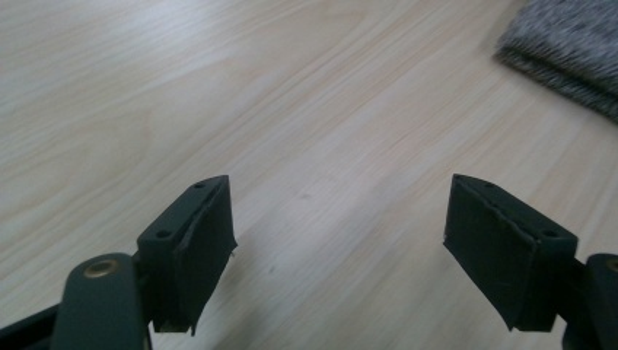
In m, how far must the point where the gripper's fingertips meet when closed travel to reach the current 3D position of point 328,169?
0.03

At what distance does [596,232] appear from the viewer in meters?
0.13

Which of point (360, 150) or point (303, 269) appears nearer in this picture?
point (303, 269)

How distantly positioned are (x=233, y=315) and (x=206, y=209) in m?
0.05

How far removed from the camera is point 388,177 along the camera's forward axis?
137 millimetres

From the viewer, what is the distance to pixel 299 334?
0.11 m

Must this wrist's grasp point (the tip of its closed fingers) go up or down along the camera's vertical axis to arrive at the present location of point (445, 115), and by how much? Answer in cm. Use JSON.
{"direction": "up", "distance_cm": 3.7}

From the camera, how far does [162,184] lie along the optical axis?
5.04 inches

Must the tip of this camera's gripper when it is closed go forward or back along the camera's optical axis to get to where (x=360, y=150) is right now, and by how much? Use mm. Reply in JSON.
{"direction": "forward", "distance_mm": 29}

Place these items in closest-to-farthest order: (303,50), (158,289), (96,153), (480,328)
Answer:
(158,289)
(480,328)
(96,153)
(303,50)

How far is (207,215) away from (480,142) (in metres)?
0.13

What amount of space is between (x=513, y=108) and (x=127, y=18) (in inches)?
8.38

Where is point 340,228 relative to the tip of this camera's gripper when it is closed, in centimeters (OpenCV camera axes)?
(0.3, 1.3, 1.1)

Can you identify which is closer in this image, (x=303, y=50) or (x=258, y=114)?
(x=258, y=114)

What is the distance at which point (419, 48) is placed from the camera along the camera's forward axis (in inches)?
6.98

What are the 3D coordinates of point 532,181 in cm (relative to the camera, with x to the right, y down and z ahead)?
(10.0, 0.3, 14.0)

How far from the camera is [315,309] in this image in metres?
0.11

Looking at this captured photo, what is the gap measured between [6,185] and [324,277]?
129mm

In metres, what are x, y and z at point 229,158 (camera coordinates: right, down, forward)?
(-0.034, -0.007, 0.136)

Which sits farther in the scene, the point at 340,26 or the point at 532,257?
the point at 340,26

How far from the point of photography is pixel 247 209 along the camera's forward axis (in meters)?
0.12

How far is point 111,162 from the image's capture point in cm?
13.1

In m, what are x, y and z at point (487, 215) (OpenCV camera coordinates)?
(0.045, 0.010, 0.079)

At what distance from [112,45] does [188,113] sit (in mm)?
63

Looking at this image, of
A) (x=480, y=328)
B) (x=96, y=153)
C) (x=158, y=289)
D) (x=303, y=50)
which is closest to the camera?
(x=158, y=289)

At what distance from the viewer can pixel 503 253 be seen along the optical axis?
7.4 centimetres
